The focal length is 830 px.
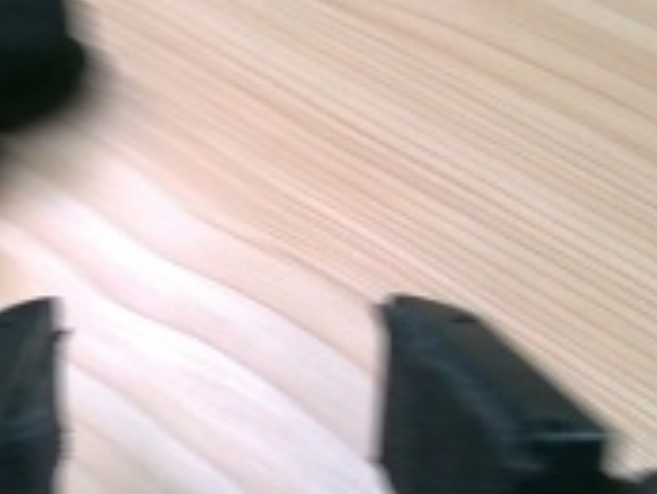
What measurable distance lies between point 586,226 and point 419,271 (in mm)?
38

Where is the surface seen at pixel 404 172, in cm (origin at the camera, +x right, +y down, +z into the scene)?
(1.5, -1.6, 18.9)

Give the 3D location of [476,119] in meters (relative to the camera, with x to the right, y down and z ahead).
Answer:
(0.032, -0.029, 0.203)

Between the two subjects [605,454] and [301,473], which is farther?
[301,473]

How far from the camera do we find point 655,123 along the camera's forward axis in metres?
0.209

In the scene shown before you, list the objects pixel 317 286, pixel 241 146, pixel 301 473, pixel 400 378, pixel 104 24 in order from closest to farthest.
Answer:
pixel 400 378, pixel 301 473, pixel 317 286, pixel 241 146, pixel 104 24

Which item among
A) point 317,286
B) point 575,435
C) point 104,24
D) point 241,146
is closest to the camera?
point 575,435

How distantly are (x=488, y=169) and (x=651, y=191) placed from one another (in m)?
0.034

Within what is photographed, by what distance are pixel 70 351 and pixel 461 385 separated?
89mm

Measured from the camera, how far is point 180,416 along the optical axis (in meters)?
0.144

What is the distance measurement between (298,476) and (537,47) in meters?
0.133

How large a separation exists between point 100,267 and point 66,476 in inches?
1.78

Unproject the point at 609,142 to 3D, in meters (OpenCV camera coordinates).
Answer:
(0.060, -0.023, 0.203)

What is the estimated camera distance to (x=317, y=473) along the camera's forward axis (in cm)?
14.2

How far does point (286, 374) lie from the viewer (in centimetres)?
15.3

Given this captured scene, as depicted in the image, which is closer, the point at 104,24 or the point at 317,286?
the point at 317,286

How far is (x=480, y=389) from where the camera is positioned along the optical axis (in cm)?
8.1

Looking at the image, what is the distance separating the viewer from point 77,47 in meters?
0.178

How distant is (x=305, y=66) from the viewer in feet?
0.685

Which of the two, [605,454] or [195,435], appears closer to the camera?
[605,454]

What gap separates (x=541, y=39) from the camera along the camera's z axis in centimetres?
22.6

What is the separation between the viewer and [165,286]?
16.1cm

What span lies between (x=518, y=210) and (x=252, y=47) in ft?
0.252
